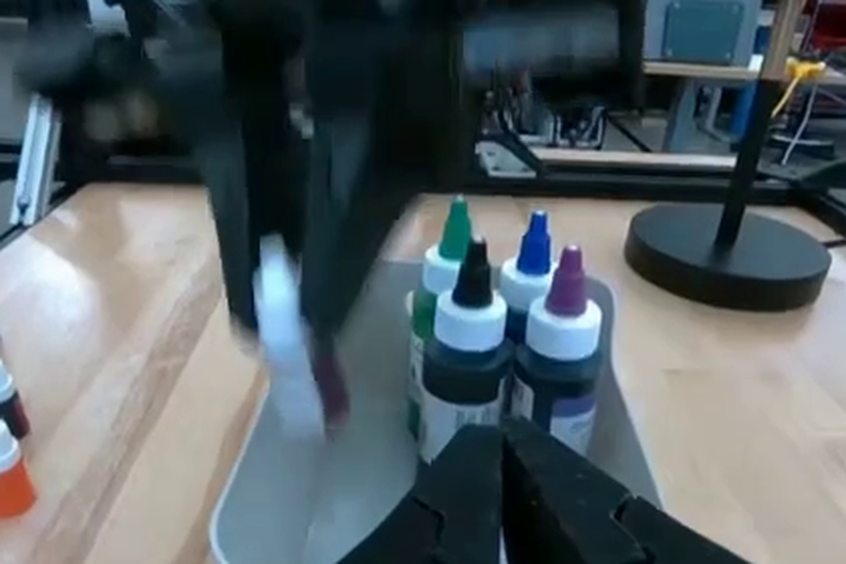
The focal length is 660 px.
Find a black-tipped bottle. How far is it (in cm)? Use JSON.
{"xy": [468, 351], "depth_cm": 25.7}
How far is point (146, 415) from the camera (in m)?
0.337
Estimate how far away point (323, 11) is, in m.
0.173
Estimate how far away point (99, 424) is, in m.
0.329
